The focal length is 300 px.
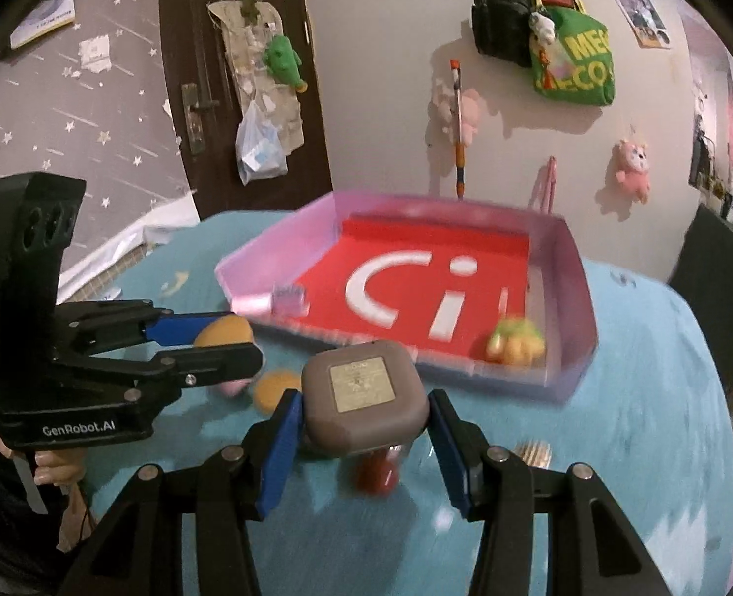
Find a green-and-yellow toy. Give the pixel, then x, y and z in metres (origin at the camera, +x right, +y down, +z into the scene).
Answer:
[515, 345], at (0.105, 0.032, 0.192)

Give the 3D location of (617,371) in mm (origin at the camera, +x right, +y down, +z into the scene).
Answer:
(221, 59, 191)

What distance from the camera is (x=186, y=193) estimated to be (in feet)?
2.440

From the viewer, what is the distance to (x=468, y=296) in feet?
0.960

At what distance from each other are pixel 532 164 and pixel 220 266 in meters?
1.229

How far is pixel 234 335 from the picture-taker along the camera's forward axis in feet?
0.481

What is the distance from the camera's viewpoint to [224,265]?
0.890 feet

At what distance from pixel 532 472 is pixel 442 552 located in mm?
106

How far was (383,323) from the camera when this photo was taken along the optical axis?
10.86 inches

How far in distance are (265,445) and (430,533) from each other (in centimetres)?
11.9

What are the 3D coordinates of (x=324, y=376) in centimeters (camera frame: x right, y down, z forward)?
(-1.7, 3.1, 11.7)

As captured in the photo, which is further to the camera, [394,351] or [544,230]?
[544,230]

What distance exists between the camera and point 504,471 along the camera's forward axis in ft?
0.208

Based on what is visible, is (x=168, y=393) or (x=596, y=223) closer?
(x=168, y=393)

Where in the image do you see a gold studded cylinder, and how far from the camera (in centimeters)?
(535, 453), 13.5 centimeters

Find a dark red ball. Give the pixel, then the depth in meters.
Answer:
(375, 473), 0.145 meters

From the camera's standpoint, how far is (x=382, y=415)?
0.102 metres

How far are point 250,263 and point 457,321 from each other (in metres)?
0.216

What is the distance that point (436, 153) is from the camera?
119.3 centimetres

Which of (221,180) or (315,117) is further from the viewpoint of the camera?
(315,117)
